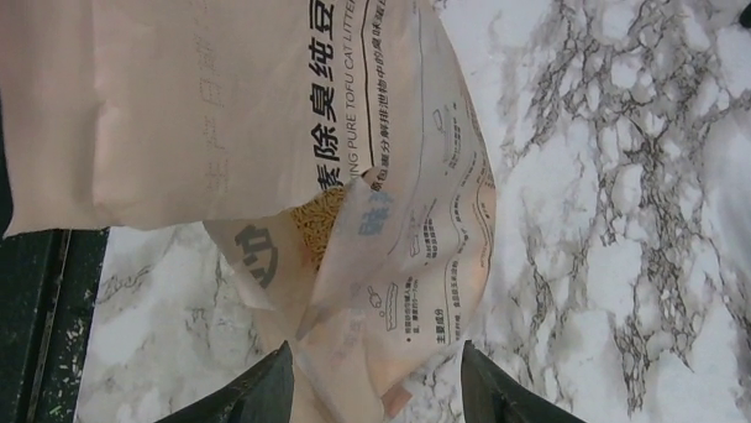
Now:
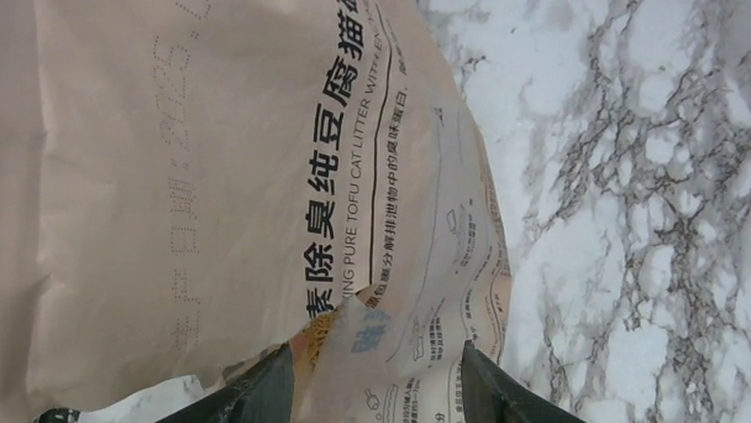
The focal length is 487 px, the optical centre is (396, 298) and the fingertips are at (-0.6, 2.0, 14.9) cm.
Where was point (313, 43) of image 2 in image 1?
out of view
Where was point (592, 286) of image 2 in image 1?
[569, 206]
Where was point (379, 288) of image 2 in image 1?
[381, 173]
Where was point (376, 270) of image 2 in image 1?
[376, 155]
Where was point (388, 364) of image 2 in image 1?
[390, 257]
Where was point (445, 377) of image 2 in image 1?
[441, 276]
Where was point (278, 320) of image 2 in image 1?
[292, 188]
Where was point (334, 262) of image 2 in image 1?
[338, 144]
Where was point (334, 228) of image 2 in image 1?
[335, 112]
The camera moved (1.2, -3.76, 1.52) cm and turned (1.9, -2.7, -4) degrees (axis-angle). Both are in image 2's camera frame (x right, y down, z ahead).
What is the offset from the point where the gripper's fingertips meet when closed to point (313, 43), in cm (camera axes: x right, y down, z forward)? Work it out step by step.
In image 1: out of view, so can't triangulate
Estimated depth ~ 13.3 cm
Right of the camera = (x - centre x) * depth / focal length = (313 - 396) * 13.3 / 487 = -2.3 cm
Down from the camera = (y - centre y) * depth / focal length = (43 - 298) * 13.3 / 487 = -7.0 cm
Offset = (right, down, depth) - fingertips = (-2.3, -7.0, 13.3) - (-0.6, 2.0, 14.9) = (-1.7, -9.0, -1.6) cm
Would closing now pinch that exact spot? no
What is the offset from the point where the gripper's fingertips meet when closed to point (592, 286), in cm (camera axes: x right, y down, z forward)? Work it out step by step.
In image 1: (569, 206)
Lens distortion: small
With the camera's turn undone = (569, 206) rotated by (-1.9, 2.7, 4) degrees = (600, 234)
Disparity in y = 234 - 286 = -52 px
Pixels from centre = 234 - 298 = -64 px
Depth = (focal length * move down - pixels from centre * move ahead) / disparity = (487 * (-3.76) - (-64) * 1.52) / (-52) = (-1831.12 - (-97.28)) / (-52) = -1733.84 / (-52) = 33.3 cm
Right of the camera = (x - centre x) * depth / focal length = (592 - 396) * 33.3 / 487 = 13.4 cm
Down from the camera = (y - centre y) * depth / focal length = (286 - 298) * 33.3 / 487 = -0.8 cm
Offset = (right, down, depth) - fingertips = (13.4, -0.8, 33.3) - (-0.6, 2.0, 14.9) = (14.0, -2.8, 18.4) cm
Would closing now pinch that exact spot? no
